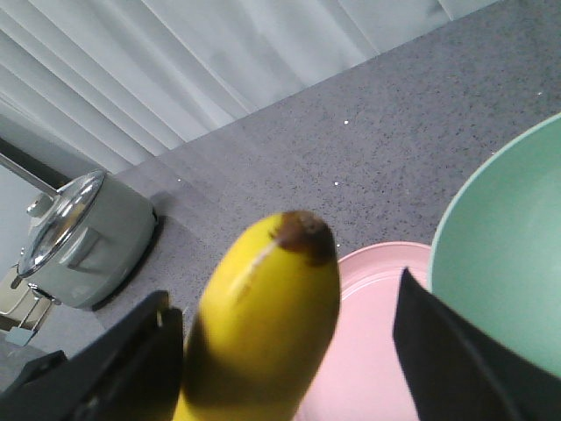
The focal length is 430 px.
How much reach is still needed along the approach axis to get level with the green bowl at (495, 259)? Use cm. 14.4
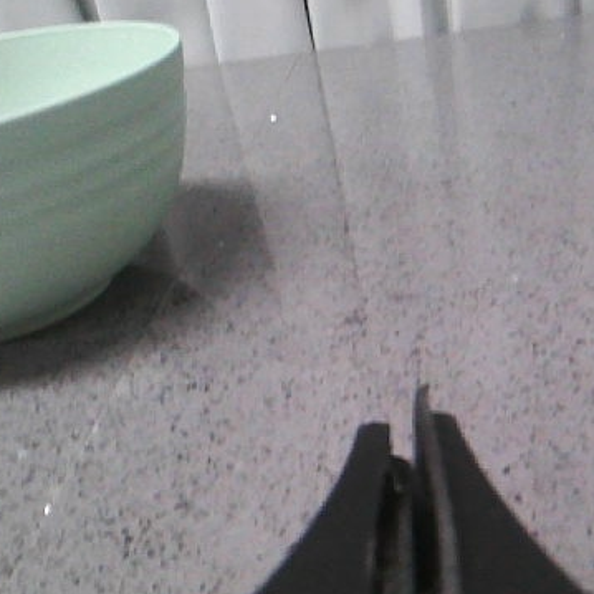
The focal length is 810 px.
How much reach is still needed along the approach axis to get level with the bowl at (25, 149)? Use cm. 16.2
